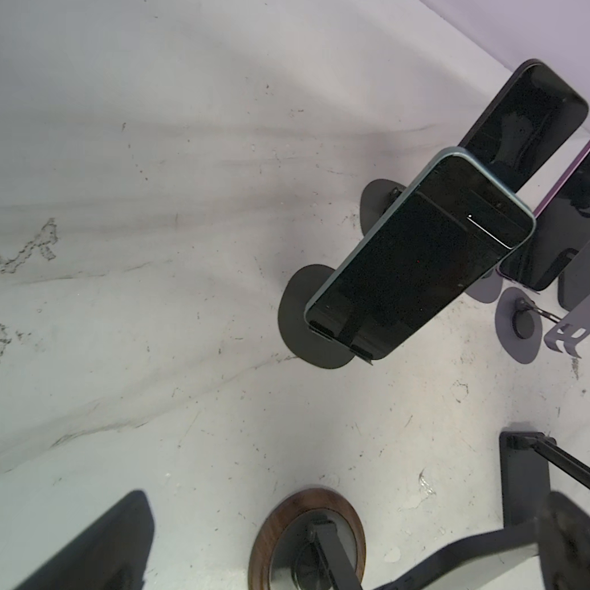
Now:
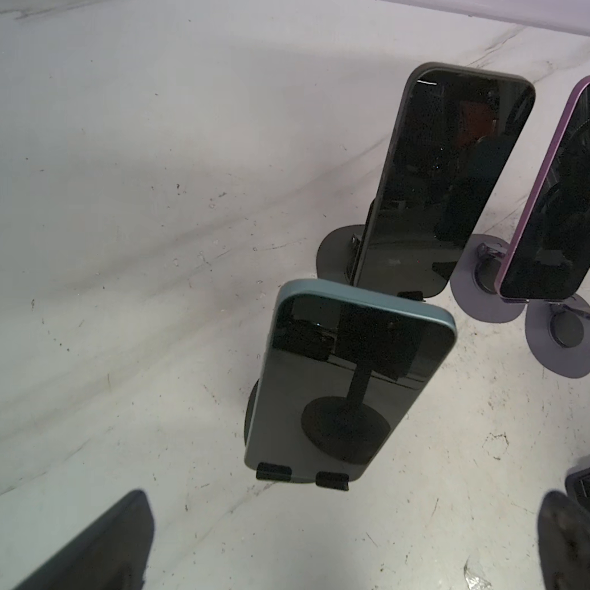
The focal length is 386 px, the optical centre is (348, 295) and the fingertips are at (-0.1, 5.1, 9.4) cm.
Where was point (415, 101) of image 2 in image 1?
[517, 85]
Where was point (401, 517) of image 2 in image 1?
[383, 420]
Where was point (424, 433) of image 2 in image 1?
[412, 362]
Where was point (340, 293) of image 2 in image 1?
[477, 165]
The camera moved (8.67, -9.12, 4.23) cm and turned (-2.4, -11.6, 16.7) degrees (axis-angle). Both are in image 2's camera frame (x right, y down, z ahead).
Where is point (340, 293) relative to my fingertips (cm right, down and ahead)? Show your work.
In image 1: (477, 165)
Lens distortion: small
Without the rotation = (477, 165) rotated by (2.4, 11.6, -16.7) degrees = (522, 88)
Parallax in y = 88 - 293 = -205 px
Pixels from centre = 88 - 295 = -207 px
Depth = (focal length · move down - pixels from centre · move ahead) / parallax = (386 · (-9.12) - (-207) · 4.23) / (-205) = (-3520.32 - (-875.61)) / (-205) = -2644.71 / (-205) = 12.9 cm
Right of the camera = (x - centre x) · depth / focal length = (340 - 348) · 12.9 / 386 = -0.3 cm
Down from the camera = (y - centre y) · depth / focal length = (293 - 295) · 12.9 / 386 = -0.1 cm
Offset = (right, down, depth) - fingertips = (-0.3, -0.1, 12.9) - (-0.1, 5.1, 9.4) = (-0.2, -5.2, 3.5) cm
Between the fingers? no
